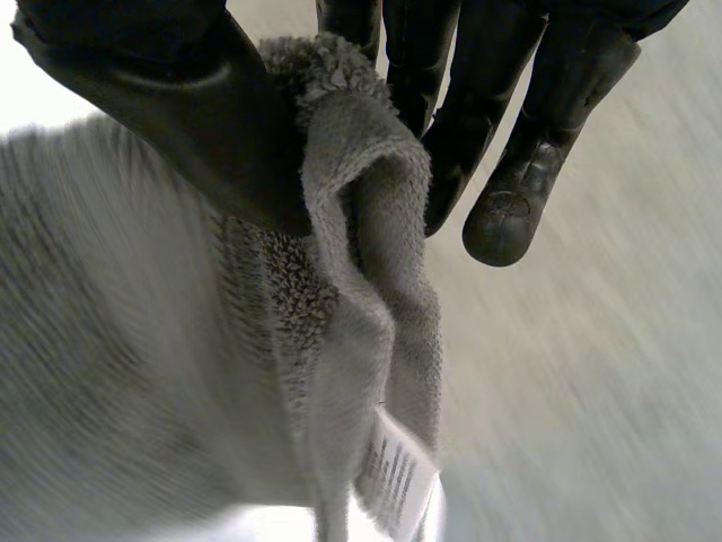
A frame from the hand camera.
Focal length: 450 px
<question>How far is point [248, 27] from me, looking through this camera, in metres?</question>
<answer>0.591 metres</answer>
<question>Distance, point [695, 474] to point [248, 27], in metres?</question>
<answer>0.783 metres</answer>
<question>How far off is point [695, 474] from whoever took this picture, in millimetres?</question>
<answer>514 millimetres</answer>
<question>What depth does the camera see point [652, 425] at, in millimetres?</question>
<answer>521 millimetres</answer>
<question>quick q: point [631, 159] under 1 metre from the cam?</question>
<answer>yes</answer>
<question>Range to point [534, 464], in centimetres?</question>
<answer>56.8 centimetres</answer>
